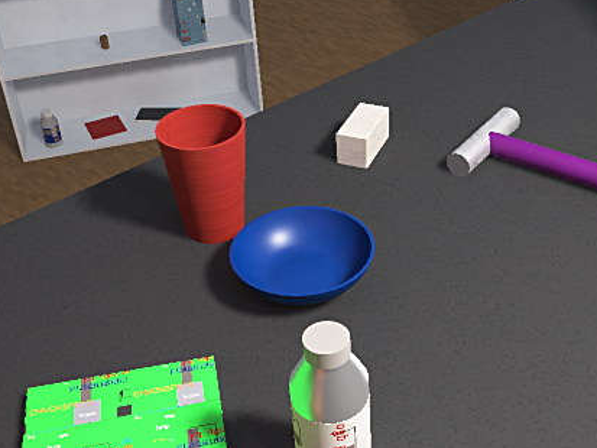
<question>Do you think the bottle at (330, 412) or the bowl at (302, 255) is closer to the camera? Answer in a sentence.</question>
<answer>Checking the bottle at (330, 412) against the bowl at (302, 255), the one with less depth is the bottle.</answer>
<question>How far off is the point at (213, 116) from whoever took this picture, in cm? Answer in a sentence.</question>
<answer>The camera is separated from the point at (213, 116) by 85.8 cm.</answer>
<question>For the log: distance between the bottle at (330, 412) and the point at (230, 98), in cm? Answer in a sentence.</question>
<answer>A string stretched from the bottle at (330, 412) to the point at (230, 98) would measure 220.4 cm.</answer>
